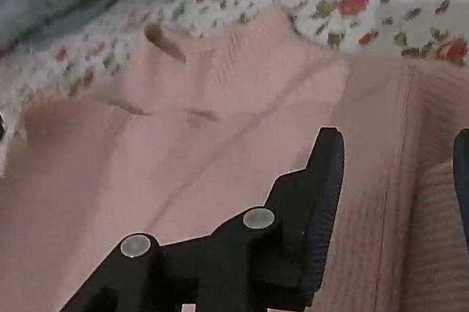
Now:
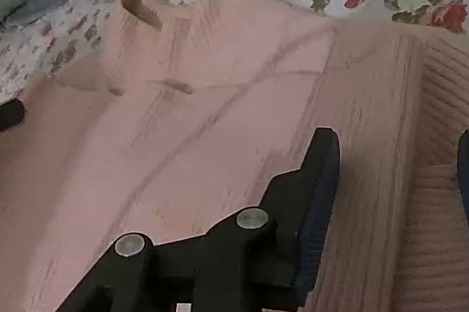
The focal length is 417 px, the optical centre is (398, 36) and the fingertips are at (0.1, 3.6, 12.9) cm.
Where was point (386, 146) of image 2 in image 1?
[392, 162]
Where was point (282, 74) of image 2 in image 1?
[300, 104]
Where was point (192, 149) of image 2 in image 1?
[211, 173]
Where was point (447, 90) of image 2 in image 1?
[451, 117]
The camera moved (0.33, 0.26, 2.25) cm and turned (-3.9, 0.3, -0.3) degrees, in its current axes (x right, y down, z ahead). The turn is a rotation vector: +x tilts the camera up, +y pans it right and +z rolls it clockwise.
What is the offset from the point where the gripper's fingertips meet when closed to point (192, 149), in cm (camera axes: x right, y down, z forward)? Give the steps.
In image 1: (211, 173)
Lens distortion: too large to triangulate
Depth ≈ 14.3 cm
Right of the camera ≈ -8.0 cm
Down from the camera ≈ 4.4 cm
Offset = (right, down, depth) - fingertips = (-8.0, 4.4, 14.3) - (0.1, 3.6, 12.9) = (-8.1, 0.8, 1.4) cm
If I closed now, would that point be between the fingertips? no
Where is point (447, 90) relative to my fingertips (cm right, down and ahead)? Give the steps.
In image 1: (451, 117)
Lens distortion: small
Without the rotation = (451, 117) rotated by (3.9, -0.3, 0.3) degrees = (448, 88)
Disparity in y = 88 - 90 = -2 px, too small to triangulate
Depth ≈ 13.6 cm
Right of the camera = (x - centre x) · depth / focal length = (447 - 398) · 13.6 / 417 = 1.6 cm
Down from the camera = (y - centre y) · depth / focal length = (90 - 36) · 13.6 / 417 = 1.8 cm
Offset = (right, down, depth) - fingertips = (1.6, 1.8, 13.6) - (0.1, 3.6, 12.9) = (1.5, -1.8, 0.7) cm
If I closed now, would that point be between the fingertips? maybe
